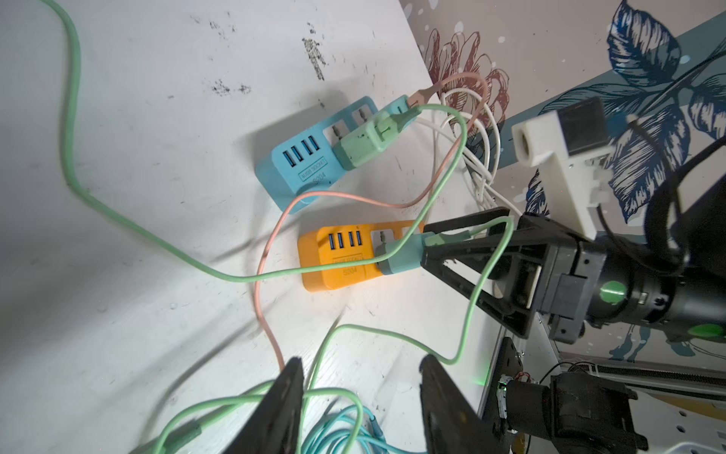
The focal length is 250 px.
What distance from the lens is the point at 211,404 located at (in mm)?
157

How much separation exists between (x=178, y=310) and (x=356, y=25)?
0.384m

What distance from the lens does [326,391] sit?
19.7 cm

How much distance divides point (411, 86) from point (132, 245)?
1.389 ft

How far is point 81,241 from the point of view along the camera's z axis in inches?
5.39

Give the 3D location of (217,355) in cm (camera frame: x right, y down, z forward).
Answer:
(-9.5, 8.2, 16.8)

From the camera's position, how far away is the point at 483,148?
559mm

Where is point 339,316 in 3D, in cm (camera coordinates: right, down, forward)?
(-2.1, 8.3, 23.8)

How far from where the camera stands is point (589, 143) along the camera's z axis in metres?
0.167

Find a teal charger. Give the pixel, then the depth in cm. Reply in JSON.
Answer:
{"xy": [400, 255], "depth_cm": 22.0}

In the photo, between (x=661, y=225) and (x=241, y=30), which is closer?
(x=661, y=225)

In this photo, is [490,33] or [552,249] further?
[490,33]

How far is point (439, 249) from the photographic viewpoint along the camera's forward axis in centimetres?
19.0

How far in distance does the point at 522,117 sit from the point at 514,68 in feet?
0.279

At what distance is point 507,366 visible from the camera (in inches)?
16.89

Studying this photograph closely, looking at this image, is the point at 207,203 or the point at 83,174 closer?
the point at 83,174

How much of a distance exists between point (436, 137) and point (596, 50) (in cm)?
26.6

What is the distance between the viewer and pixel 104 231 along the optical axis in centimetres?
14.4
